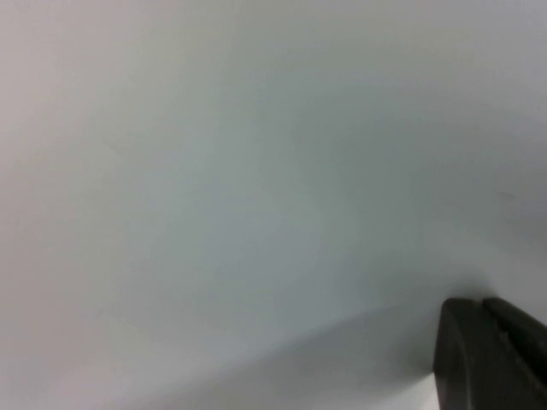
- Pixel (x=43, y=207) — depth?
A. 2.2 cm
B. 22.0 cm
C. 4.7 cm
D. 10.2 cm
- D
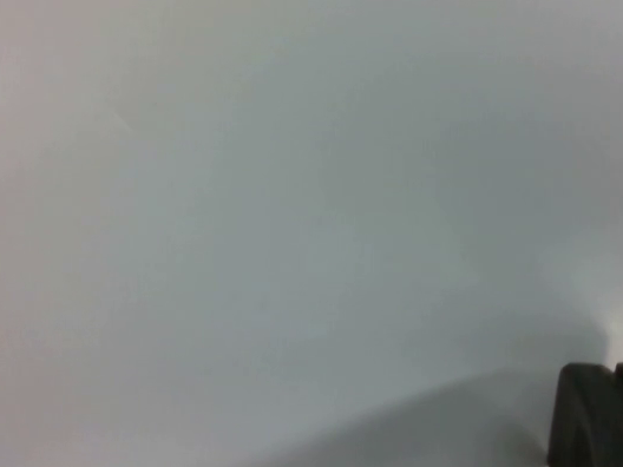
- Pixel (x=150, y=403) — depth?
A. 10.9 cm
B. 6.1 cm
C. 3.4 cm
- A
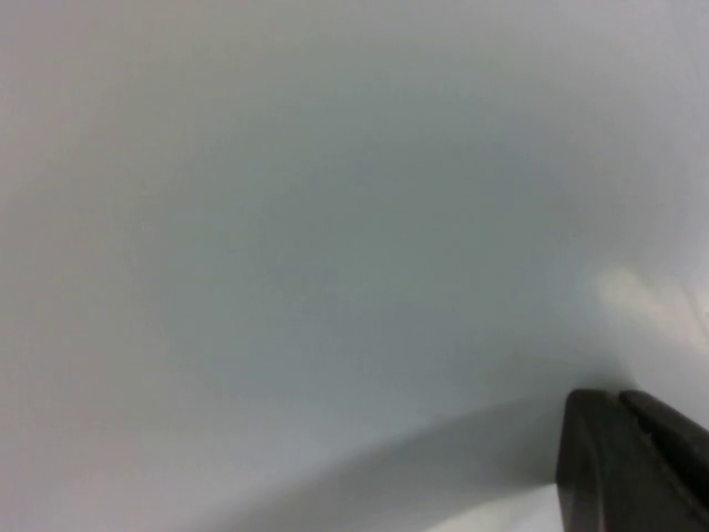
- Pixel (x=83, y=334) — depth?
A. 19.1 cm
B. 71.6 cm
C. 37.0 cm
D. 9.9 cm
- D
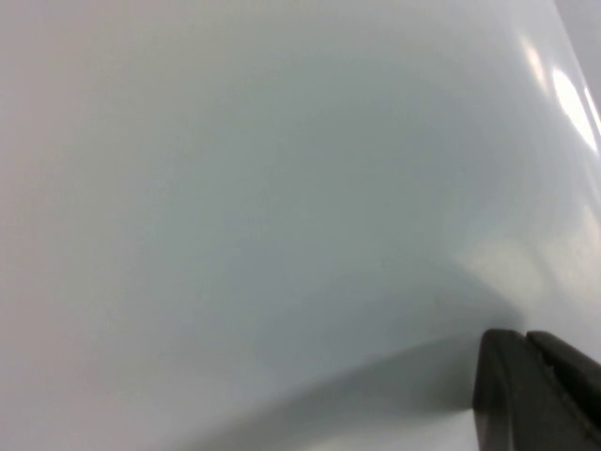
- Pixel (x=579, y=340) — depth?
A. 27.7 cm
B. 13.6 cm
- B
